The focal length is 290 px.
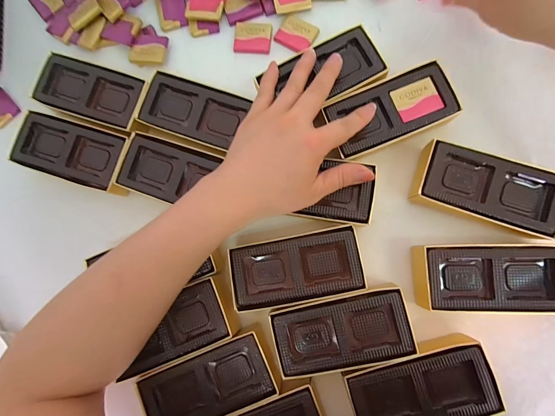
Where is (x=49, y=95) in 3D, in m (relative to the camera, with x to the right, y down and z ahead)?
(-0.235, -0.115, 0.297)

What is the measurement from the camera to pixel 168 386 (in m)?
0.252

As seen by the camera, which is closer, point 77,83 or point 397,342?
point 397,342

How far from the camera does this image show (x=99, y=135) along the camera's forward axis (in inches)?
11.18

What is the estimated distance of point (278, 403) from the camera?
9.60 inches

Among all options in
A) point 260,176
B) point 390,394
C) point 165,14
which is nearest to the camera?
point 260,176

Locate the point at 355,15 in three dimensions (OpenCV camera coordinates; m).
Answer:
(0.083, -0.205, 0.307)

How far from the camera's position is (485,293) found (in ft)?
0.791

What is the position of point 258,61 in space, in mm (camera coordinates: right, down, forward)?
(-21, -159, 312)

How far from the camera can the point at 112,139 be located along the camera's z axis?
0.281m

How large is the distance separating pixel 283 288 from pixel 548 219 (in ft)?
0.757

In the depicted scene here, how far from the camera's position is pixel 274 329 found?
0.813 feet

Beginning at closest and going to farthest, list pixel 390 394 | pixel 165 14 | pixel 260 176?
pixel 260 176
pixel 390 394
pixel 165 14

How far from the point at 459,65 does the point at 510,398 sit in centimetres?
31.6

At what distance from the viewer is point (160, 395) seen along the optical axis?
0.251m

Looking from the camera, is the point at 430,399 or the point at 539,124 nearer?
the point at 430,399

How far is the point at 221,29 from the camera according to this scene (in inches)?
12.51

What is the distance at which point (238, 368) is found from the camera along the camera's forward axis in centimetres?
25.1

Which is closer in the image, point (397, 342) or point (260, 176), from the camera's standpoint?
point (260, 176)

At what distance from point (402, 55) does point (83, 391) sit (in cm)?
40.9

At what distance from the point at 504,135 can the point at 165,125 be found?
1.093 ft

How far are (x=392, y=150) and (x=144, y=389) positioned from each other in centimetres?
31.6

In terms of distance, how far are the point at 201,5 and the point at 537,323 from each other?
1.486 ft
